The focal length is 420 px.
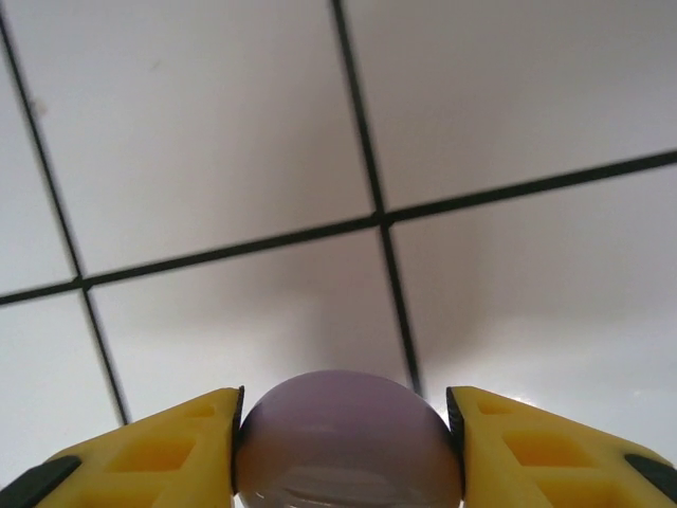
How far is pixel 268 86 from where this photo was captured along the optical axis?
118 mm

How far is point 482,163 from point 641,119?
40mm

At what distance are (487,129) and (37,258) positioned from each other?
5.73 inches

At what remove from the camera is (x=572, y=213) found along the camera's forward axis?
11.2 cm

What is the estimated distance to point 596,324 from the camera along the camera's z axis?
0.116 meters

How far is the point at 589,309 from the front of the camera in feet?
0.379

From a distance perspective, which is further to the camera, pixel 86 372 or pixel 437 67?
pixel 86 372

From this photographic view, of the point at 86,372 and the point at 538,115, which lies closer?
the point at 538,115

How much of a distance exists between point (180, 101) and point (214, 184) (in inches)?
1.02

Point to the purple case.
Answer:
(349, 445)

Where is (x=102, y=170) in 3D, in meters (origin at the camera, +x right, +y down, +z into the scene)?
(-0.073, -0.027, 0.128)

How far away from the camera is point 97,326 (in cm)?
13.8

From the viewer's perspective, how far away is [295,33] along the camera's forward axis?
0.375ft

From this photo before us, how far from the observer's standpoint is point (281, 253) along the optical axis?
125 mm

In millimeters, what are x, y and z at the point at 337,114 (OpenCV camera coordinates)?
(0, -40, 116)

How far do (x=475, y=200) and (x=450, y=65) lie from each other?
0.120ft

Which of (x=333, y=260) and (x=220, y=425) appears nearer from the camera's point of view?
(x=220, y=425)

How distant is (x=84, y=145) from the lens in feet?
0.419
